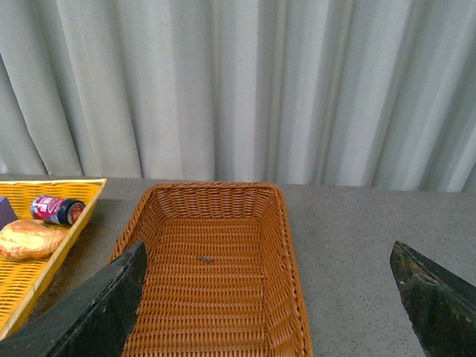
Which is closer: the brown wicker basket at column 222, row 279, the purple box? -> The brown wicker basket.
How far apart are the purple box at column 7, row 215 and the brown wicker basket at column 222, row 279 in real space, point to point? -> 383 mm.
